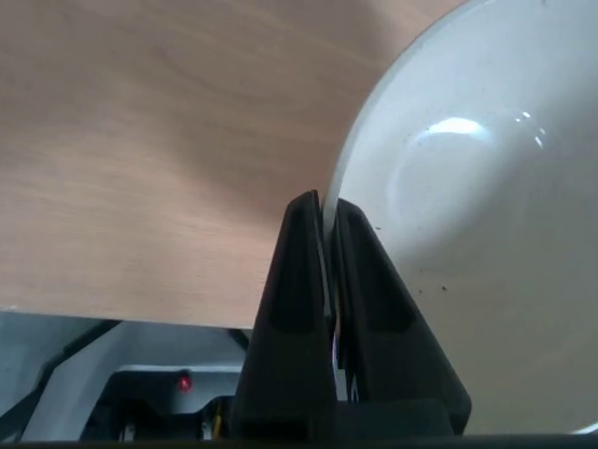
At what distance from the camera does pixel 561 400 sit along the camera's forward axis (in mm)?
141

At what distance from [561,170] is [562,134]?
14 millimetres

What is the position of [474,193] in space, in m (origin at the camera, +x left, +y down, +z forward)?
(-0.070, -0.012, 0.164)

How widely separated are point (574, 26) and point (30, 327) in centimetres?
94.6

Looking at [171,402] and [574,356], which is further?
[171,402]

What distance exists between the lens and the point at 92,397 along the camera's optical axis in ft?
2.280

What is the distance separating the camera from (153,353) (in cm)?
74.3

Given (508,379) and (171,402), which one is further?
(171,402)

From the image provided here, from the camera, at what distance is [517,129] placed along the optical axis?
0.519 ft

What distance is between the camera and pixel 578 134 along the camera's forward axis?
0.154 metres

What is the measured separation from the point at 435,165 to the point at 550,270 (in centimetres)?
6.5

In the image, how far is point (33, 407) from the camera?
0.678 metres

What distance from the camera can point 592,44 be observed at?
0.132 metres

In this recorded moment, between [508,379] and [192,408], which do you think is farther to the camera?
[192,408]

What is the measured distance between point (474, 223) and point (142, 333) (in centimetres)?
70.5

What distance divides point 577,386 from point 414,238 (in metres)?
0.077

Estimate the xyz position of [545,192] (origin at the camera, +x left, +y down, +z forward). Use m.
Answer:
(-0.100, -0.013, 0.164)

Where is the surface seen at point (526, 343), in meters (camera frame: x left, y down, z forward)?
(-0.088, 0.046, 0.156)

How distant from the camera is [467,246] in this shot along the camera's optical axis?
6.55 inches

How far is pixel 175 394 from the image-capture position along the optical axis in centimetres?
76.4
